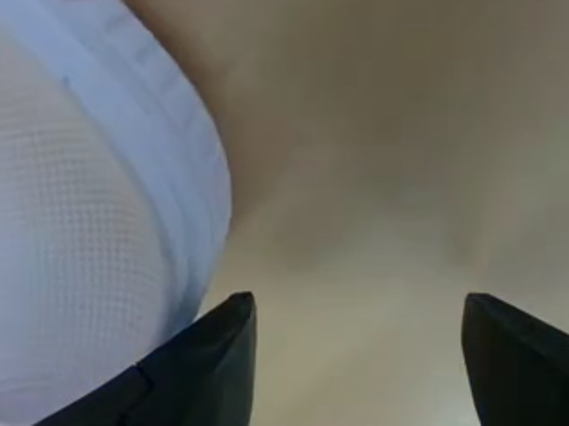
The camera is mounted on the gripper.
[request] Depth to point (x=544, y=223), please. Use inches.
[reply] 4.1 inches
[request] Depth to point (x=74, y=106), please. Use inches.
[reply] 3.9 inches
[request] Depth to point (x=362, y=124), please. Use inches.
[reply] 3.8 inches
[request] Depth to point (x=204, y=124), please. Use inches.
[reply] 4.0 inches
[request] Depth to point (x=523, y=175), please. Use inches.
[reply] 3.9 inches
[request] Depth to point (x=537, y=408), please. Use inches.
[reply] 3.1 inches
